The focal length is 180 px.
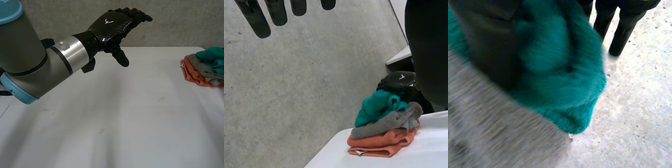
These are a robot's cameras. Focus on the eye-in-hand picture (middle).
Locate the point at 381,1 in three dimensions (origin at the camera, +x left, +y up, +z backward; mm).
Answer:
(-573, 1050, -2240)

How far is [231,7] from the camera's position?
0.692 meters

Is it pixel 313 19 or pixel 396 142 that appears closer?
pixel 396 142

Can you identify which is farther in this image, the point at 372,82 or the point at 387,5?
the point at 387,5

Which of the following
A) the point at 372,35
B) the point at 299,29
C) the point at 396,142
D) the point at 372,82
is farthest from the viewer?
the point at 372,35

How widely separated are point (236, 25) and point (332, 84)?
1.840ft

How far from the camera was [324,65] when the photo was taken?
1033mm

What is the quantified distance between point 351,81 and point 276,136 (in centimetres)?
63.9

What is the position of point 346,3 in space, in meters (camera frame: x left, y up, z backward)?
(-0.087, 0.669, -1.467)

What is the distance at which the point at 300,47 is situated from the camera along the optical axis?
0.921 meters

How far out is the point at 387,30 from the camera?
2.070 metres

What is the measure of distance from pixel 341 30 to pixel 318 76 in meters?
0.490

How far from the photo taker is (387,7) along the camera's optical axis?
2.367 meters

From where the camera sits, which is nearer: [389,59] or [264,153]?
[264,153]

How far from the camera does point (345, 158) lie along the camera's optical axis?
650 mm

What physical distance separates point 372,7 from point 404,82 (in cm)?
160.3

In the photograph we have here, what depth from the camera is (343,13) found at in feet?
4.542

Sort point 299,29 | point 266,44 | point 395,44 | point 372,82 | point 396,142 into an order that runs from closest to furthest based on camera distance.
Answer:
point 396,142 < point 266,44 < point 299,29 < point 372,82 < point 395,44

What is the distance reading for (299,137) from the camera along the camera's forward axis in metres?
0.766

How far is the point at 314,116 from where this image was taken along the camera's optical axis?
86.3 cm

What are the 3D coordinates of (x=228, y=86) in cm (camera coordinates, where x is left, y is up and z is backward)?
(36.6, -0.8, -60.3)

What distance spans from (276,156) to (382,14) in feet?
6.445

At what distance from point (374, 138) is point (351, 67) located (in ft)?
2.360
